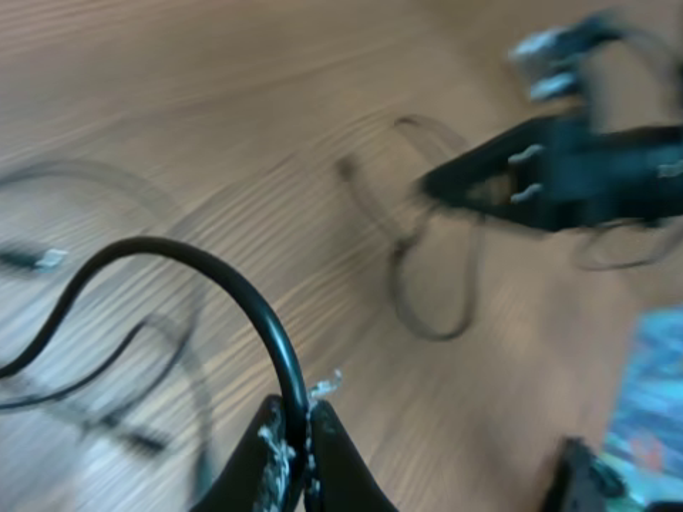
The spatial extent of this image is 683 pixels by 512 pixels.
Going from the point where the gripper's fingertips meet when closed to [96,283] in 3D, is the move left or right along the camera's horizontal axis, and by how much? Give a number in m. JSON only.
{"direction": "left", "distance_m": 0.181}

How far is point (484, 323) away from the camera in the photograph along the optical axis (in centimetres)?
60.1

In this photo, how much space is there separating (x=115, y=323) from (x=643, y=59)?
797 millimetres

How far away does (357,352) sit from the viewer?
0.466 metres

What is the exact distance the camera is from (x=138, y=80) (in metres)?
0.434

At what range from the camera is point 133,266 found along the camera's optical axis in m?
0.363

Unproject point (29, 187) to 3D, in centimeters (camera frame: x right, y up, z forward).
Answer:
(-24.3, 5.4, 33.8)

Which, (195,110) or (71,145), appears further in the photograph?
(195,110)

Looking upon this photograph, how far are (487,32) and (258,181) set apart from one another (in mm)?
572

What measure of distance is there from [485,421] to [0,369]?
47.5cm

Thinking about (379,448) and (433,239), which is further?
(433,239)

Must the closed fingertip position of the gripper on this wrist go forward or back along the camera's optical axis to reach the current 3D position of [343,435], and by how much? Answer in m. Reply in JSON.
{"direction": "back", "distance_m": 0.019}

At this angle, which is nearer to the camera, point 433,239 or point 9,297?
point 9,297

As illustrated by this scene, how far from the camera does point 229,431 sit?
0.361m

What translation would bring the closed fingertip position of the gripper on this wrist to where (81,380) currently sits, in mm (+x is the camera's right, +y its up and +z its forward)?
(-176, -55, 218)

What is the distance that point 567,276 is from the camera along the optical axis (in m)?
0.769

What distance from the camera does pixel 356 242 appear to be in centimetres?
52.2

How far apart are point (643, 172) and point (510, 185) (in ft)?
0.257

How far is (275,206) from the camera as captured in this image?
0.474m

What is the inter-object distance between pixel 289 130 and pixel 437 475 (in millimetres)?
400

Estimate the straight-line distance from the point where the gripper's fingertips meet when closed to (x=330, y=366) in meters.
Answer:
0.353

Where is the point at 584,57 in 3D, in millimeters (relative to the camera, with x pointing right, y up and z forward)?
(148, 122, 295)

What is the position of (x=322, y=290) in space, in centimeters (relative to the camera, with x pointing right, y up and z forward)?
(-2.0, -3.5, 46.8)

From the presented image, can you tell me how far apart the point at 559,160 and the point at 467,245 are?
38.8 centimetres

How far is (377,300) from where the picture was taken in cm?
50.8

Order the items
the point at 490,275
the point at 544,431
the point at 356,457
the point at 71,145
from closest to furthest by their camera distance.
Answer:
the point at 356,457 < the point at 71,145 < the point at 544,431 < the point at 490,275

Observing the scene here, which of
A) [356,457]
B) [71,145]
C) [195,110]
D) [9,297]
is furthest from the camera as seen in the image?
[195,110]
